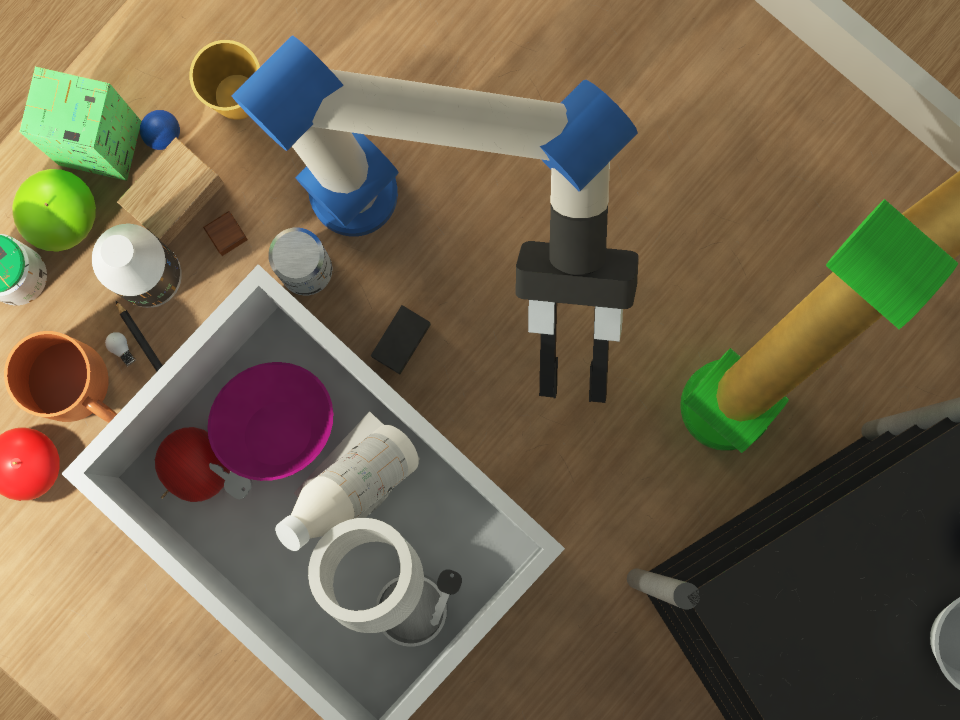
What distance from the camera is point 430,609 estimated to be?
7.889ft

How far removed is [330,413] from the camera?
7.654ft

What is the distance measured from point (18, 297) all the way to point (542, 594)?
59.2cm

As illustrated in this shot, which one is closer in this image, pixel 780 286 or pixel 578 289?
pixel 578 289

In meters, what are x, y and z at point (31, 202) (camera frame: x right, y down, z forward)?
(-0.436, -0.153, 2.366)

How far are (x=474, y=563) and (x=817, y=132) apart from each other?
552mm

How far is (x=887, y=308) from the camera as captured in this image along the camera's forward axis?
6.064 ft

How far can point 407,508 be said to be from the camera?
2415 mm

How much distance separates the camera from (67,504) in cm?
241.9

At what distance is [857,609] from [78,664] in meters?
0.902

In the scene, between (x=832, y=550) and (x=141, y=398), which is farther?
(x=141, y=398)

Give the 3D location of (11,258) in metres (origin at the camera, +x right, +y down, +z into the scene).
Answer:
(-0.445, -0.096, 2.311)

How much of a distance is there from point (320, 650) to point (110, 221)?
477 millimetres

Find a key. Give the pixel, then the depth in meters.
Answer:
(446, 589), 2.330 meters

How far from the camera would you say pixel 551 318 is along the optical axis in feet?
7.375

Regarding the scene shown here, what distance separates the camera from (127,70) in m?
2.448

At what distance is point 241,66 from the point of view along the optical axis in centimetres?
240.9

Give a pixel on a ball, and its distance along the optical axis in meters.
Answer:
(159, 129), 2.404 meters

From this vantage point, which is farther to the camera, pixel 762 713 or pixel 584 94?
pixel 584 94
